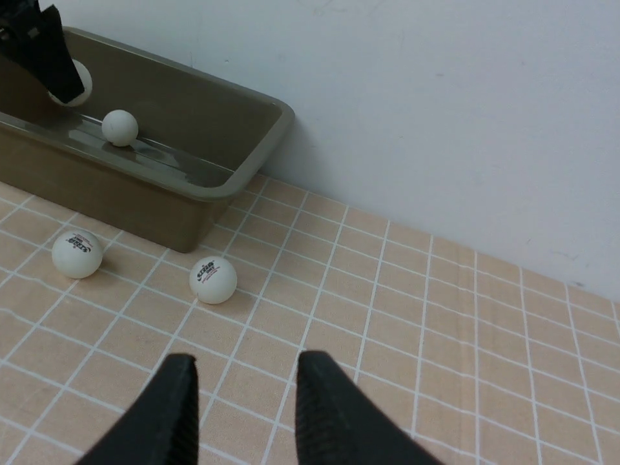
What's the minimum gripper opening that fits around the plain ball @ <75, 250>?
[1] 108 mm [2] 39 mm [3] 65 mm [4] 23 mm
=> 2
